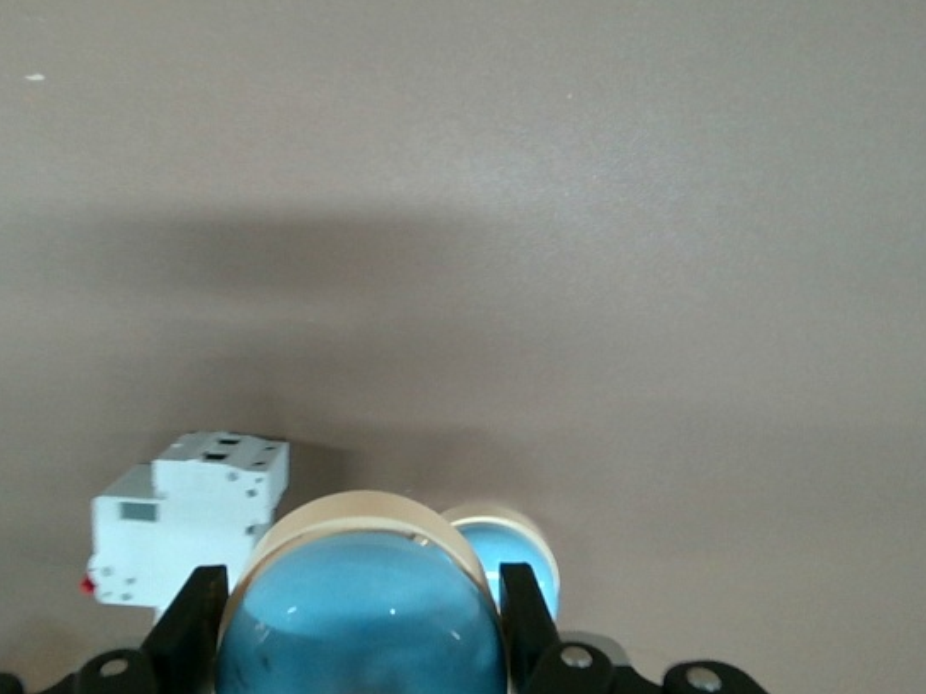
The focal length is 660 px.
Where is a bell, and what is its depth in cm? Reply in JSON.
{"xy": [360, 630], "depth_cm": 11.9}
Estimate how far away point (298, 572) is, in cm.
12.8
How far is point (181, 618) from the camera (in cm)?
12.9
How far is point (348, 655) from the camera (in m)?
0.118
